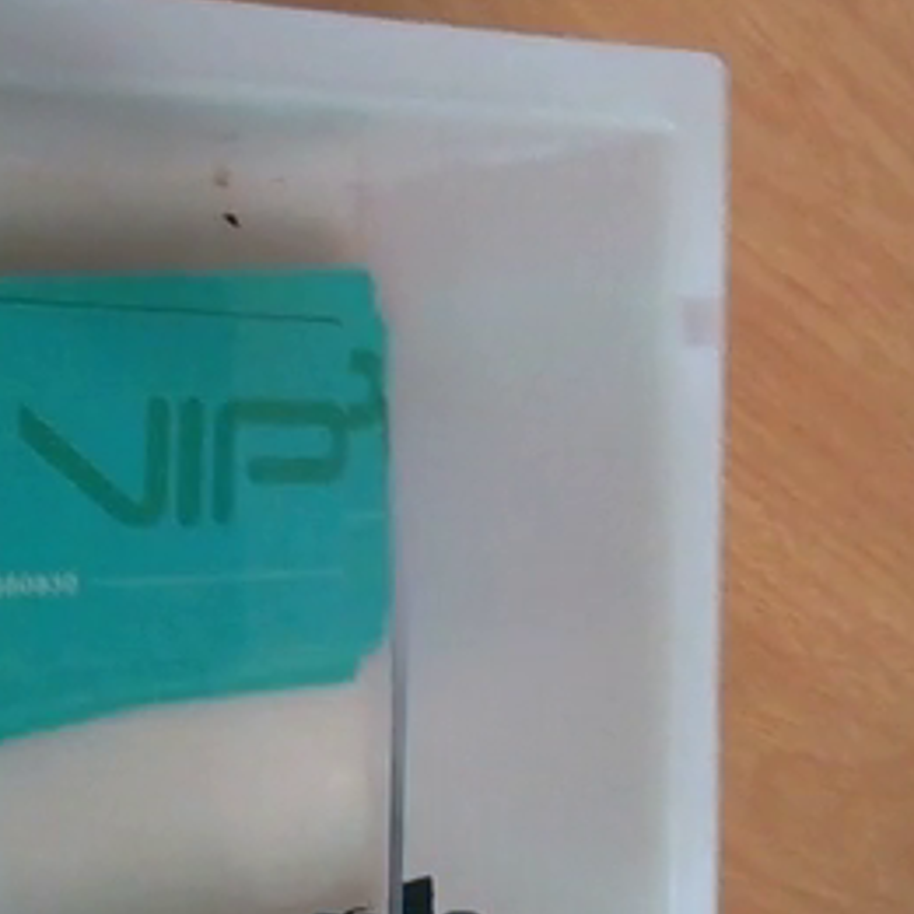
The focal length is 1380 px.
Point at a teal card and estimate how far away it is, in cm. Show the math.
Location: (134, 460)
Endpoints: (124, 279), (159, 701)
Size in the image = √((159 - 124)² + (701 - 279)²) = 423 px
True size ≈ 6.7 cm
Distance = focal length × true size / size in the image = 1380 × 6.7 / 423 = 21.9 cm
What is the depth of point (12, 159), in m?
0.20
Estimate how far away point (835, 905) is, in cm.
33.2
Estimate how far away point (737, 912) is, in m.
0.31
